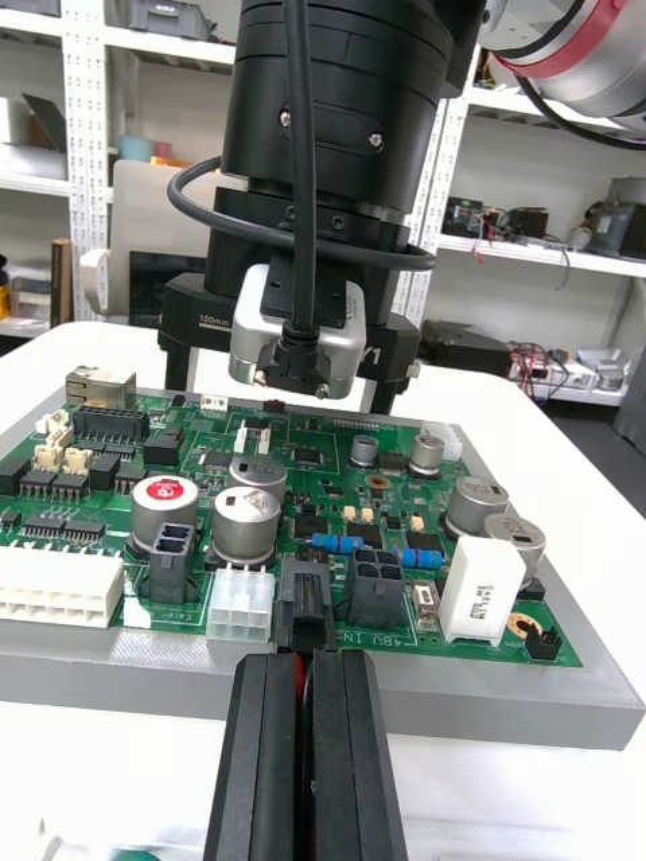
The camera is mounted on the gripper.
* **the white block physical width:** 0.6 inches
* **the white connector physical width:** 0.5 inches
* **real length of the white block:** 1.0 inches
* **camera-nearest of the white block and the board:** the white block
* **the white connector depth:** 4.4 inches
